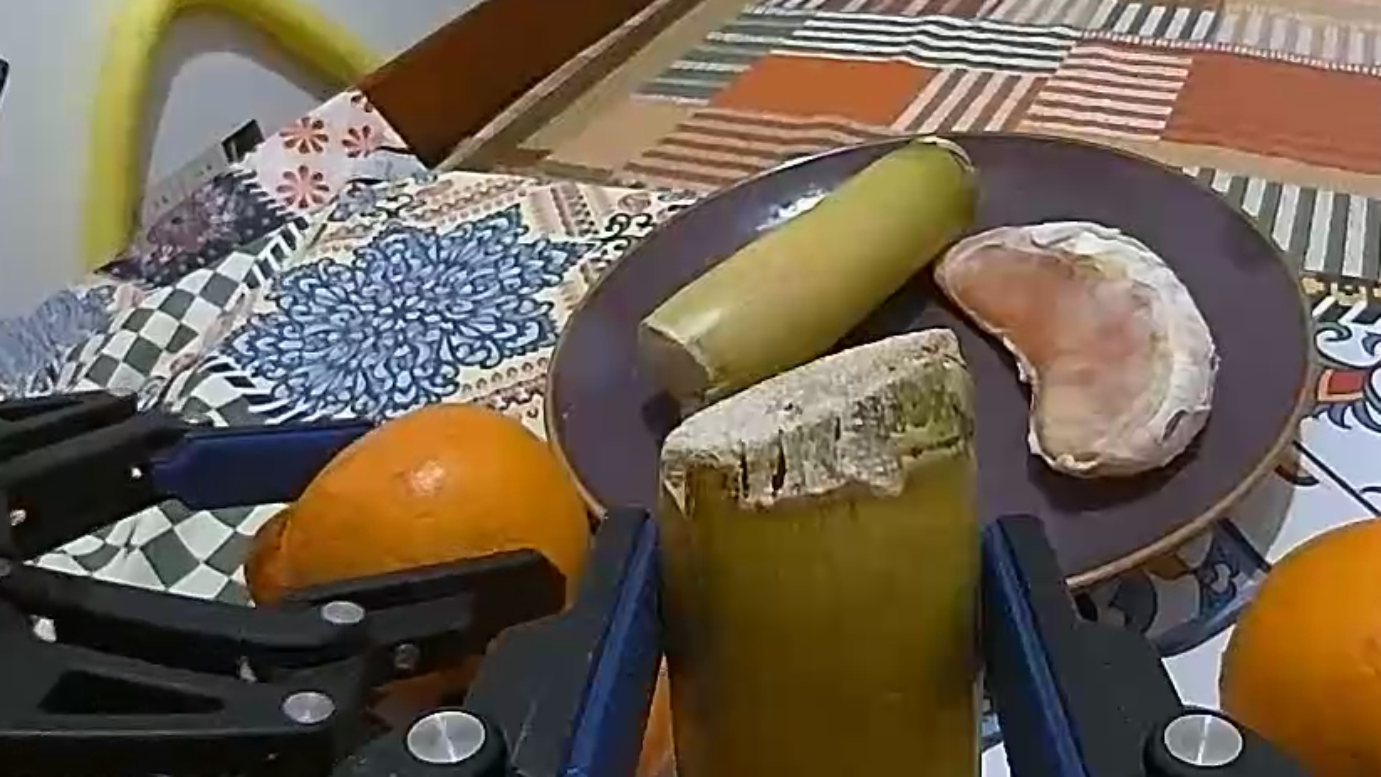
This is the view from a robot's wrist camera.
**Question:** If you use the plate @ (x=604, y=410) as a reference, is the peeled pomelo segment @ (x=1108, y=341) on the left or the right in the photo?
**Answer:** Right.

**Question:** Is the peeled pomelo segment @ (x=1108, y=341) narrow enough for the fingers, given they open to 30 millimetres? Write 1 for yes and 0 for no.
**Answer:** 0

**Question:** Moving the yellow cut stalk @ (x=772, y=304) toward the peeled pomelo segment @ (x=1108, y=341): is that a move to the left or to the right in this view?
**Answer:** Right.

